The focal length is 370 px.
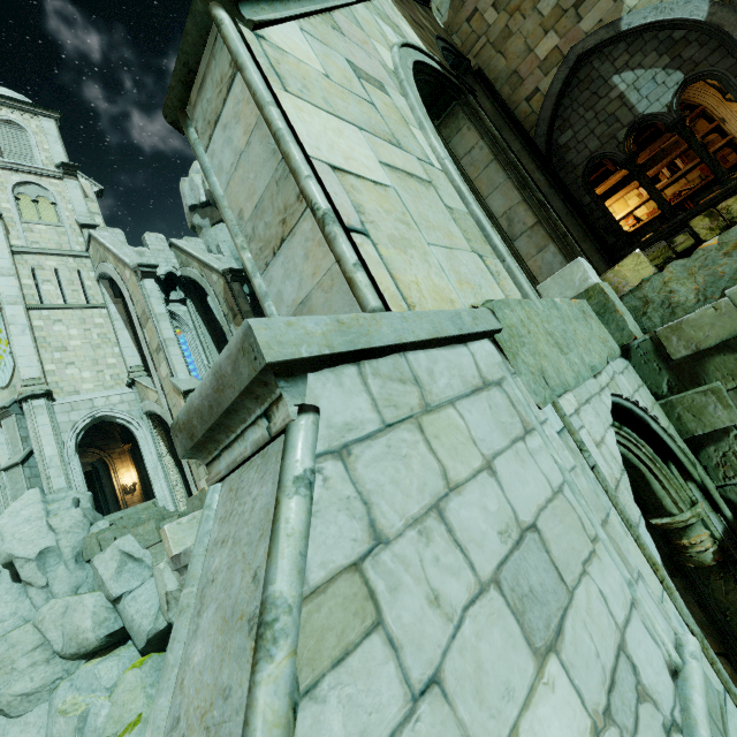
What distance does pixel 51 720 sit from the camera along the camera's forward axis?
12.2m

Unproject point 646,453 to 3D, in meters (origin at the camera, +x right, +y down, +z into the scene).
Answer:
(2.97, 0.91, 3.94)

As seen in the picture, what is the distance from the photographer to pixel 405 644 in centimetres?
95

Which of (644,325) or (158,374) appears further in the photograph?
(158,374)

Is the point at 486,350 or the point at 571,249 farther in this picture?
the point at 571,249

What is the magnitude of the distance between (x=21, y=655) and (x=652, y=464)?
1944cm

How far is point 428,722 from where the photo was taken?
898mm

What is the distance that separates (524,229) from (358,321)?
5917 millimetres

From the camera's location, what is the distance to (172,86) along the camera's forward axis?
250cm

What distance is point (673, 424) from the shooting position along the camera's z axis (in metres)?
4.25

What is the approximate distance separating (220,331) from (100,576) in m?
14.6

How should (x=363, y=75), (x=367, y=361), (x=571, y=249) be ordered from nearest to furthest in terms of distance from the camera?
(x=367, y=361) → (x=363, y=75) → (x=571, y=249)

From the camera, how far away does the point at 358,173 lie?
2.21 meters

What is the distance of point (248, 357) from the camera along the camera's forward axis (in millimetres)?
1103

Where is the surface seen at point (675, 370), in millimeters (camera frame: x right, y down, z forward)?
(3539, 20, 4250)

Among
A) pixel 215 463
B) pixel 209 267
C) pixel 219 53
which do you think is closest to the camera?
pixel 215 463

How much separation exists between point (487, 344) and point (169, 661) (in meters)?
1.96

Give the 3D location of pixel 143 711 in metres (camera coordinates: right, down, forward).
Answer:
(-7.27, 11.06, 11.90)

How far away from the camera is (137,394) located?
19047 mm

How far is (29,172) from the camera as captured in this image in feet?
70.5

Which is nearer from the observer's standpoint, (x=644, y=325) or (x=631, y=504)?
(x=631, y=504)

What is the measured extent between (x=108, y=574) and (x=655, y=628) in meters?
16.7

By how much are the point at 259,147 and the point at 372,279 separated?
135 centimetres
